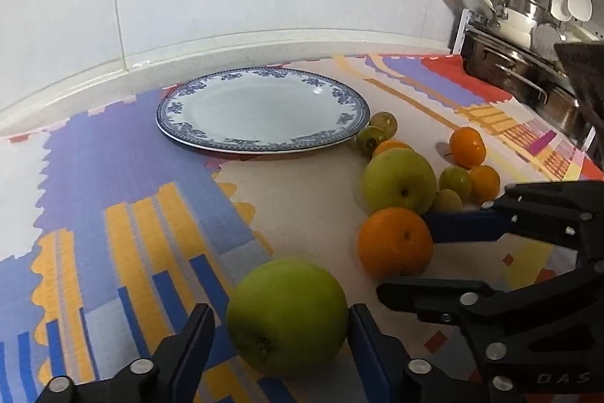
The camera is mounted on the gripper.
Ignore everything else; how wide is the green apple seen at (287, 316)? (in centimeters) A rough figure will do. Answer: 5 cm
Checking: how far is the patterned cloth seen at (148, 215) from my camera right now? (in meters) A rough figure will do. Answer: 0.19 m
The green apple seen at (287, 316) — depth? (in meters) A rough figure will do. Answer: 0.10 m
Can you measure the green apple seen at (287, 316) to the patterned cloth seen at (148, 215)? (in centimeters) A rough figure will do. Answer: 14 cm
